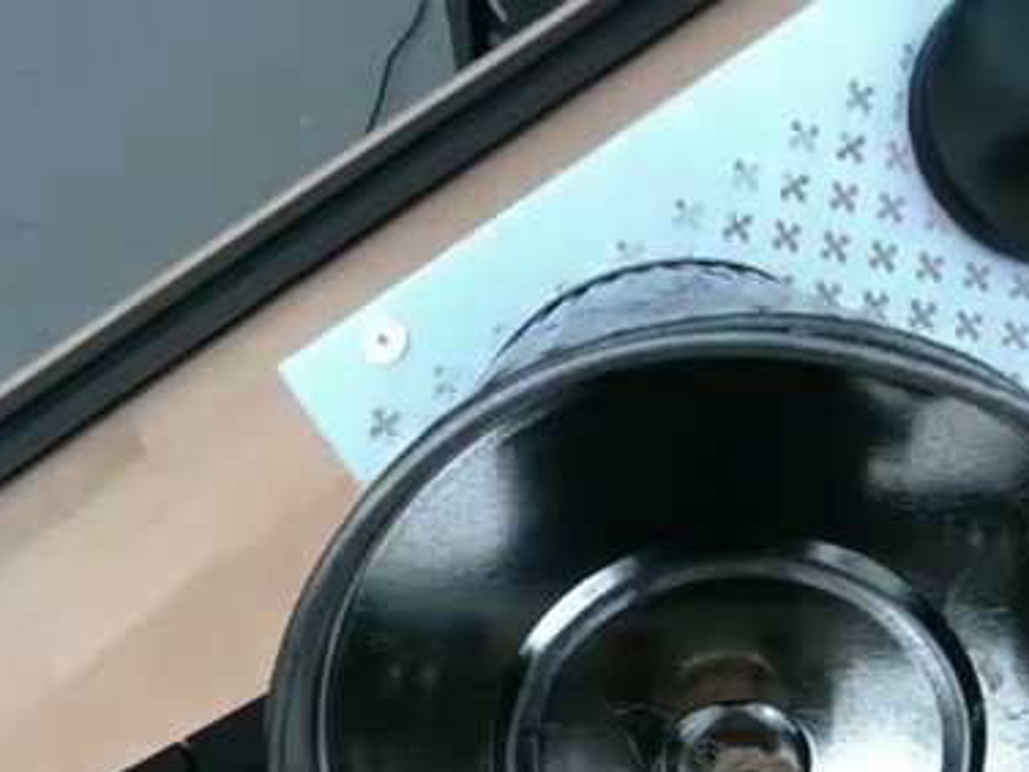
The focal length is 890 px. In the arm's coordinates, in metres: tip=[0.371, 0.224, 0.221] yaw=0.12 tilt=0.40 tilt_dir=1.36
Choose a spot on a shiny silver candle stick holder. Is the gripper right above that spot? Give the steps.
Shiny silver candle stick holder: pixel (757, 680)
Going straight down, the gripper lands at: (694, 653)
Gap right in the picture ≈ -0.004 m
Gap up in the picture ≈ 0.002 m
Picture right, in the arm's axes = (cos(yaw), sin(yaw)) = (cos(0.12), sin(0.12)) = (0.993, 0.120)
Picture up, in the arm's axes = (-sin(yaw), cos(yaw)) = (-0.120, 0.993)
Move = gap right * picture right + gap up * picture up = -0.004 * (0.993, 0.120) + 0.002 * (-0.120, 0.993) = (-0.004, 0.002) m
Goal = tip + move = (0.371, 0.224) + (-0.004, 0.002) = (0.367, 0.226) m
Length of the move = sqrt((-0.004)^2 + 0.002^2) = 0.004 m
Lined up (within 0.02 m)? 0.004 < 0.02, so yes
